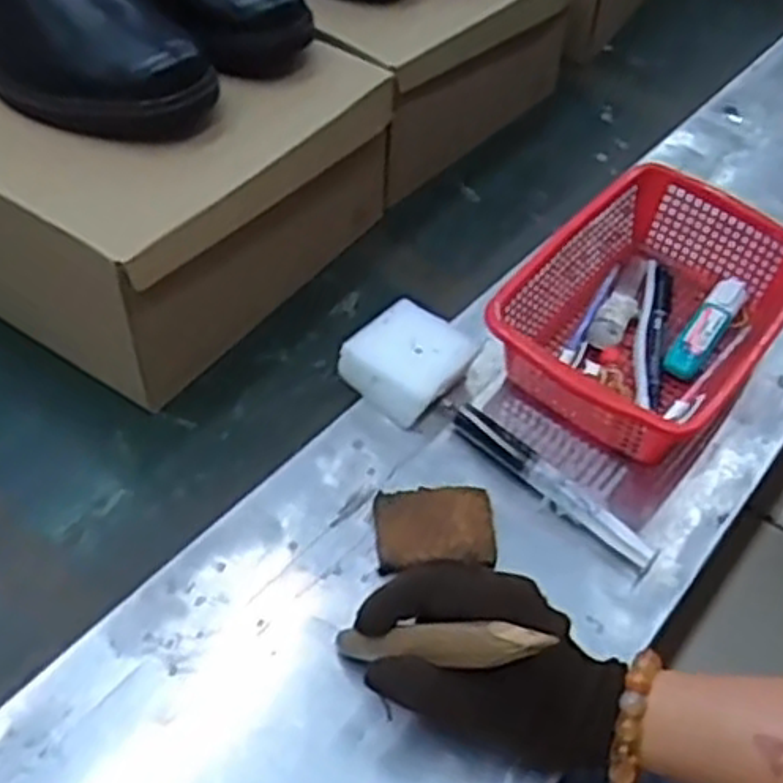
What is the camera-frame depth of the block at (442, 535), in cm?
53.4
